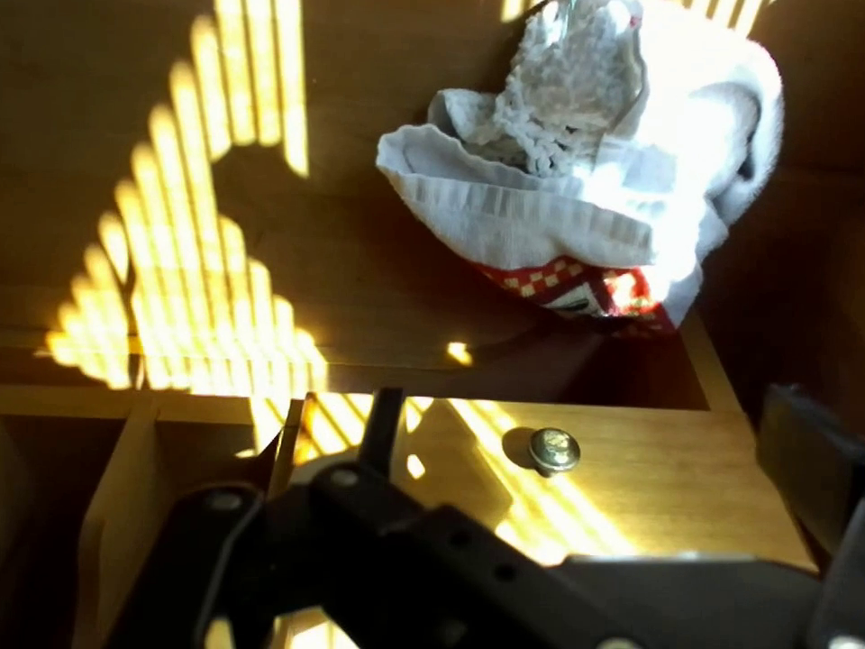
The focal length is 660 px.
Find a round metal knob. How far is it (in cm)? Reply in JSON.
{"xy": [554, 449], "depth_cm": 27.1}
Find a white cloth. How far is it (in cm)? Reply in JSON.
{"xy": [602, 168], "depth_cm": 32.6}
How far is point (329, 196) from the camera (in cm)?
41.1
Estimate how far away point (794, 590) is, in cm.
9.0
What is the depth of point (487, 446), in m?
0.29
